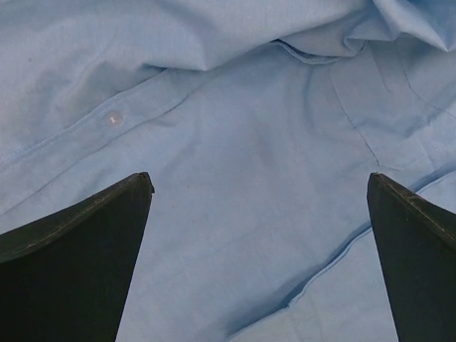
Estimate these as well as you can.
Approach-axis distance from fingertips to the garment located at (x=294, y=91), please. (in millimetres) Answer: ~143 mm
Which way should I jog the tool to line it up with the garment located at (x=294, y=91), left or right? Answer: Right
